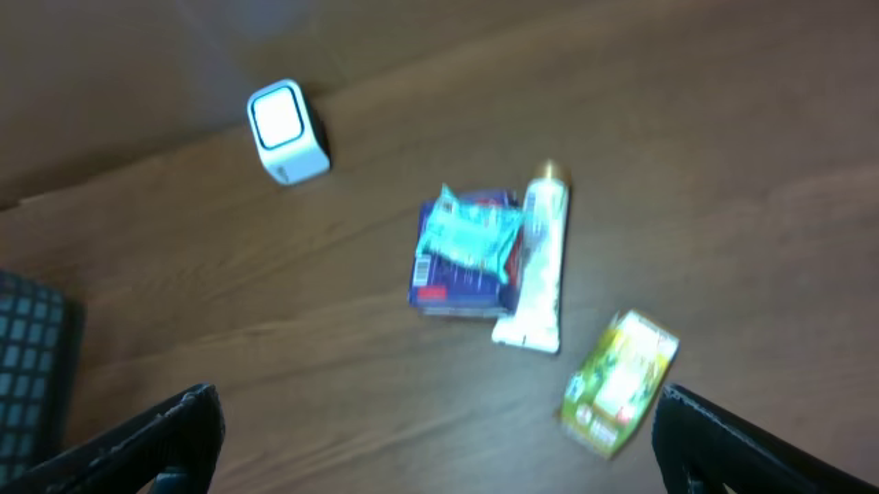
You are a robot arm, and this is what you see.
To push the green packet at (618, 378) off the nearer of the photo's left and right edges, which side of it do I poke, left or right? Left.
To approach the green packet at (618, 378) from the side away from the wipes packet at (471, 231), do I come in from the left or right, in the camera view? Right.
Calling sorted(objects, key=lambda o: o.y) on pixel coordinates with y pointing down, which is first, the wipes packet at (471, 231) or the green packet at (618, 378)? The wipes packet.
